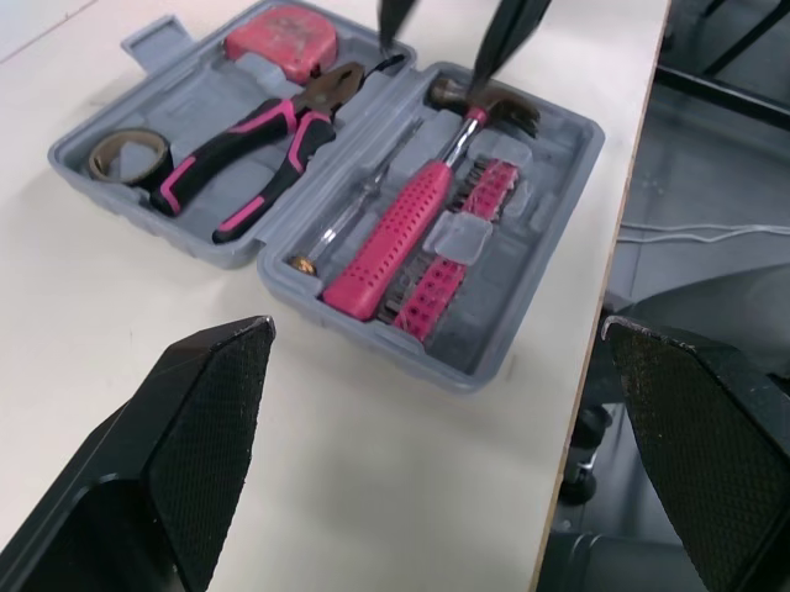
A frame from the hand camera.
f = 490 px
In standard image coordinates, is the x value of the tape roll less than half the image width? Yes.
A hand reaching in from which edge of the photo is less likely to knock the tape roll, right or left? Right.
